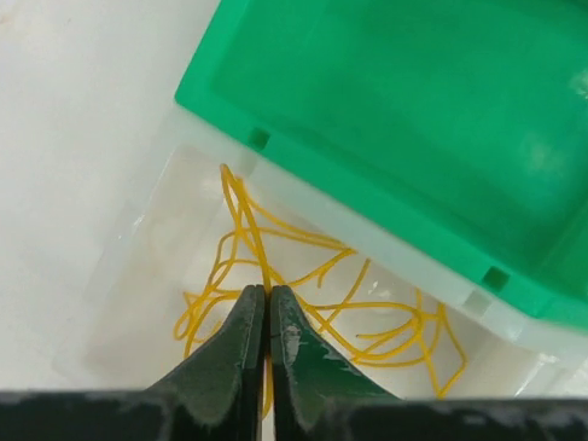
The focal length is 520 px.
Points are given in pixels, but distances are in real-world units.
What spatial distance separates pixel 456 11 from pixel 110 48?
0.172 metres

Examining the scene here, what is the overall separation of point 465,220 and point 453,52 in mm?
74

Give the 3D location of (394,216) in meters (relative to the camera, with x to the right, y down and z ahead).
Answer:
(0.032, -0.001, 0.170)

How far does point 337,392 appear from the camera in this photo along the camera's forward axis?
2.99 inches

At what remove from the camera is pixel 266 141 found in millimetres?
177

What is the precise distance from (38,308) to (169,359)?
0.308 ft

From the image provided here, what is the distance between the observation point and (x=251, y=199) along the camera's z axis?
258 millimetres

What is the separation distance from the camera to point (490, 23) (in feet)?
0.741

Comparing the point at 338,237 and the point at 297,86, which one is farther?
the point at 297,86

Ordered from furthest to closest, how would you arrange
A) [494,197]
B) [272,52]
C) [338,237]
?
[494,197] → [272,52] → [338,237]

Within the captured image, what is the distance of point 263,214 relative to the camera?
258 mm

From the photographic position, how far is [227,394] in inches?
2.94

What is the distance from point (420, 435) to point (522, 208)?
220 mm

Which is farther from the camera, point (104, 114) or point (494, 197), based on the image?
point (104, 114)

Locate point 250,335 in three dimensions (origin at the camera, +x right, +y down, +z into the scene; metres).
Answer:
(-0.009, 0.023, 0.103)

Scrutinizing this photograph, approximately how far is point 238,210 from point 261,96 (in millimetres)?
62

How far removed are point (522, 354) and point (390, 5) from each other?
0.157m

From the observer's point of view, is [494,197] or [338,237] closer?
[338,237]

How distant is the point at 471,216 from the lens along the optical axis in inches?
9.28

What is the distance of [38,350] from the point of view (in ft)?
1.003

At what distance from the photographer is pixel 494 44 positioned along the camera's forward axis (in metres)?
0.227

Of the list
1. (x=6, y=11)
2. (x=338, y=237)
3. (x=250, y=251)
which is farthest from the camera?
(x=6, y=11)

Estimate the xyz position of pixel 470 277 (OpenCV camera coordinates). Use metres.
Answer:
(0.055, 0.018, 0.166)
